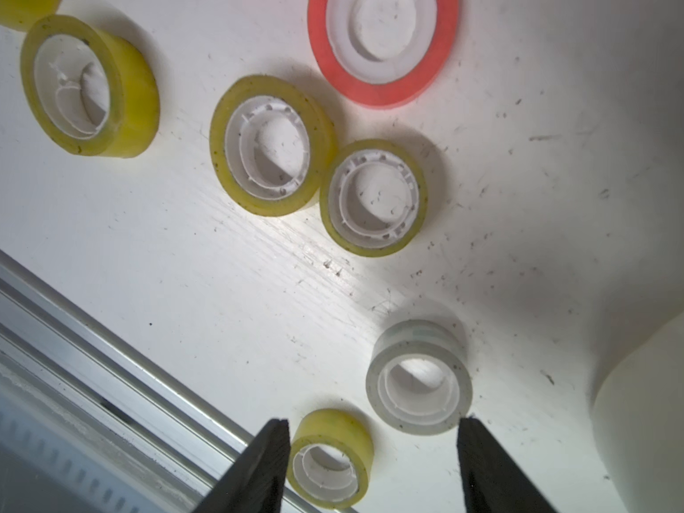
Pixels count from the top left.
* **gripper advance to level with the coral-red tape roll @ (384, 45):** 7 cm
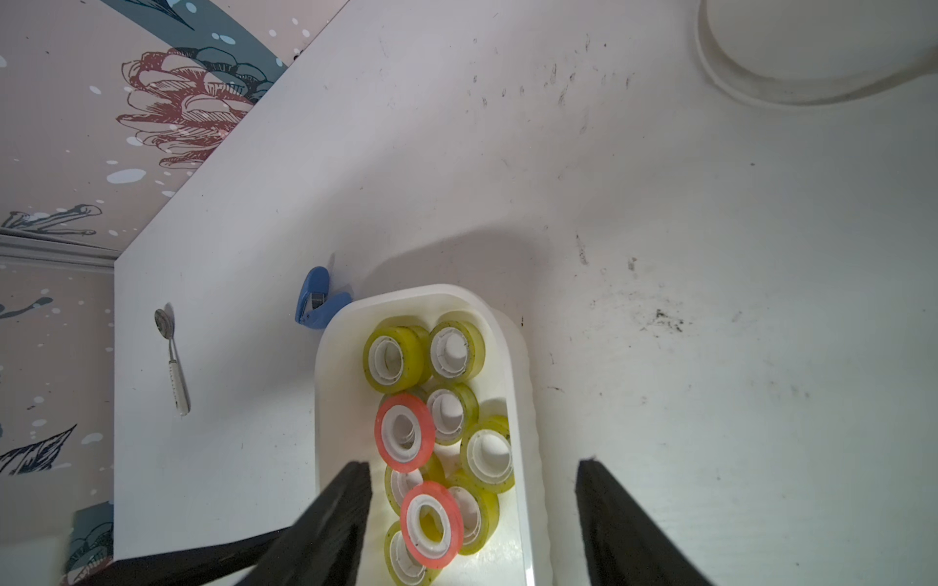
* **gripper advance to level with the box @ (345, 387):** 14 cm
